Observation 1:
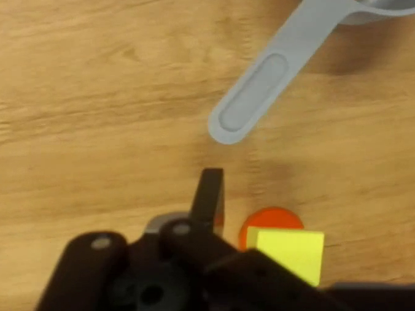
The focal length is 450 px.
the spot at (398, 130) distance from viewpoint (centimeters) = 26.2
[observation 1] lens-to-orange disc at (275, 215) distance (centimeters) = 25.0
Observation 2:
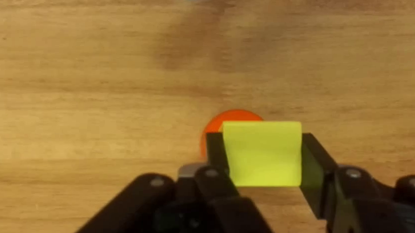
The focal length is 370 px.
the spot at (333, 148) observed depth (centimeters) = 20.2
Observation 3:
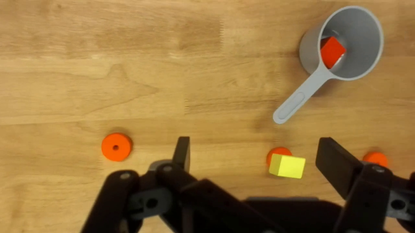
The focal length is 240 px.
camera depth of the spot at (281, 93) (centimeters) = 34.0
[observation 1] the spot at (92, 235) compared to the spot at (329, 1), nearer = spot at (92, 235)
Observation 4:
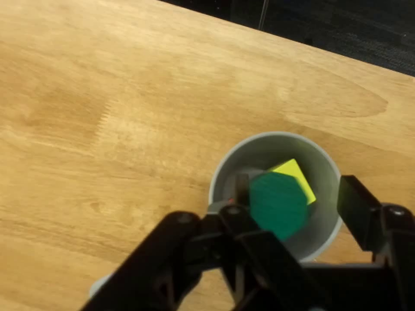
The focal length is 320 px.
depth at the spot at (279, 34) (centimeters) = 106.0
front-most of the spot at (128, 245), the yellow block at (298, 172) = yellow block at (298, 172)
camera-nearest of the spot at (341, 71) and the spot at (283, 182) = spot at (283, 182)
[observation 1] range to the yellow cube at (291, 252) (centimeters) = 22.1
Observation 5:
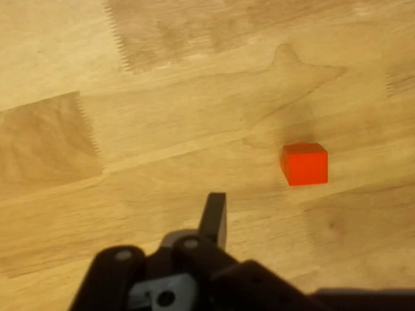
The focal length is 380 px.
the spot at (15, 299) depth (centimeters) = 39.9
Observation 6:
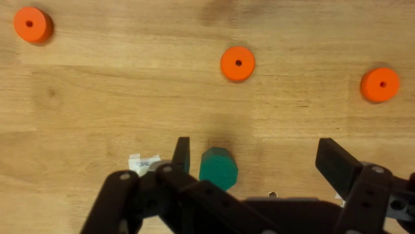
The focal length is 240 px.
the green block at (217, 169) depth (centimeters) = 23.0
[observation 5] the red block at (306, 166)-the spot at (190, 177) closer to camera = red block at (306, 166)
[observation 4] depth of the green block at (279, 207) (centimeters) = 19.9
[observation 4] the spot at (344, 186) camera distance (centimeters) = 15.5
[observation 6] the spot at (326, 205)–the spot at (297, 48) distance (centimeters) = 21.1
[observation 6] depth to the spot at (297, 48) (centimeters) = 26.5
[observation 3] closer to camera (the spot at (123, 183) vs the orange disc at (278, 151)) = spot at (123, 183)
